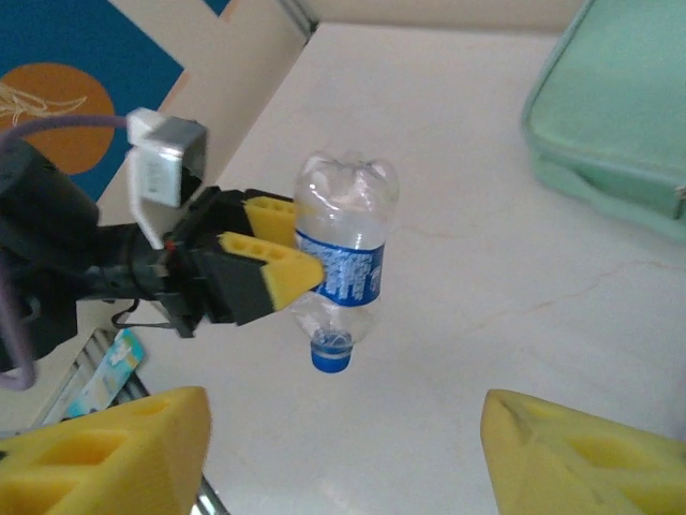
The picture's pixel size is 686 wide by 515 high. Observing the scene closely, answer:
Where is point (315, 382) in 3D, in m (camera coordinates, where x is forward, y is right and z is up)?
(0.507, -0.030, -0.150)

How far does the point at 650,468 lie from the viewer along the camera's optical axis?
6.3cm

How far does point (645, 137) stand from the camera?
335 millimetres

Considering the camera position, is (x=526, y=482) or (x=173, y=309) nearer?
(x=526, y=482)

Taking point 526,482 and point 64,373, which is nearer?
point 526,482

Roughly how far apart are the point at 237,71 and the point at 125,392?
0.601 m

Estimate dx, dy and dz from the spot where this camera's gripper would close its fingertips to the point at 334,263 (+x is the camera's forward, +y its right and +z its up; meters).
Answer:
(0.160, -0.005, 0.030)

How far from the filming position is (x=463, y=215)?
1.608 feet

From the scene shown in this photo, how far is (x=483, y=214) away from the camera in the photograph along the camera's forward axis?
47.7cm

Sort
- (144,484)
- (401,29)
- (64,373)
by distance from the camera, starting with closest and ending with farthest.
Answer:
(144,484) < (401,29) < (64,373)

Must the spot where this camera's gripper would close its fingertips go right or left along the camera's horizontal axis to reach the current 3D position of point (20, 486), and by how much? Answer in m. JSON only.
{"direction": "left", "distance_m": 0.046}

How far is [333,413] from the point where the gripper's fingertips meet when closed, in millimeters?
412

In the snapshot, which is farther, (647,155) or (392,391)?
(392,391)

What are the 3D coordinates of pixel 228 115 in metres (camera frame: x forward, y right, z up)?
(0.817, -0.218, 0.276)

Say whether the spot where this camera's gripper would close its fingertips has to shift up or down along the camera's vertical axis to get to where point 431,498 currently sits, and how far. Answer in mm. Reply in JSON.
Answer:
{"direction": "down", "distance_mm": 194}

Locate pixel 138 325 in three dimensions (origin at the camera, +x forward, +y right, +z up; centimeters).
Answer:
(70.8, -34.2, -11.5)

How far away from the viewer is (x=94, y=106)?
65.1 centimetres

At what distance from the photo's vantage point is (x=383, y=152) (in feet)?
1.933

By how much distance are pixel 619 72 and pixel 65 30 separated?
2.267 ft

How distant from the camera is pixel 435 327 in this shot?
0.456 meters

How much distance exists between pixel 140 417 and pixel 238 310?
19.2cm

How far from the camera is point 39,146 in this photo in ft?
2.034

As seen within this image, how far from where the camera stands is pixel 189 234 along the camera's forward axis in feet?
0.854

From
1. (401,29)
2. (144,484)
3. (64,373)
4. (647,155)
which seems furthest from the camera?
(64,373)

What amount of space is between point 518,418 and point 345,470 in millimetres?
421

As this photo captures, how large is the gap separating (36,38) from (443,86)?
0.562 meters

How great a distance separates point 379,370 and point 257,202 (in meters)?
0.259
